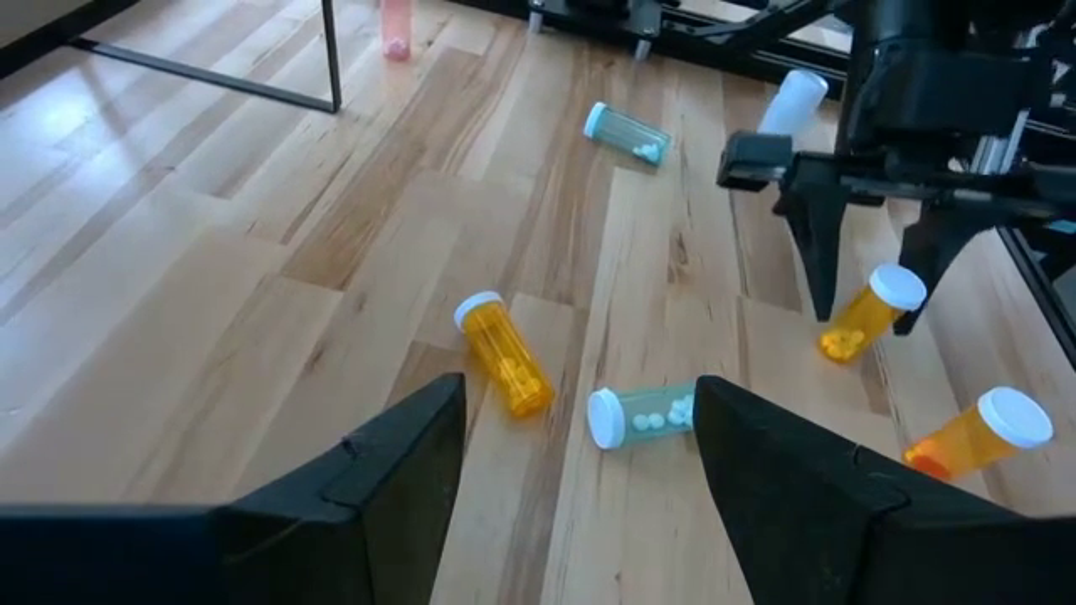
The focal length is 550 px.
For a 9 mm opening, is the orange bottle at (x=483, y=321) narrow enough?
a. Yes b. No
b.
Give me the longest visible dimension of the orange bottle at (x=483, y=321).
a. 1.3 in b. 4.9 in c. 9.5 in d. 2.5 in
d.
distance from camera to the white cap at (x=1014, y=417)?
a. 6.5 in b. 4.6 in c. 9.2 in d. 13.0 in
c.
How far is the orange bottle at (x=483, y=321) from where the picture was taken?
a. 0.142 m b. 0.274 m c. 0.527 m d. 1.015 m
b.
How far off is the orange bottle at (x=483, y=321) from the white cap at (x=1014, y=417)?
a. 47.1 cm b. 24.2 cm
b.
